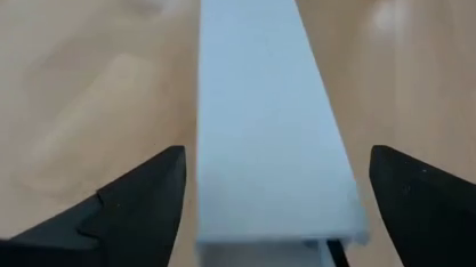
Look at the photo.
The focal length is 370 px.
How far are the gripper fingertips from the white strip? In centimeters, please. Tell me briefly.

roughly 0.9 cm

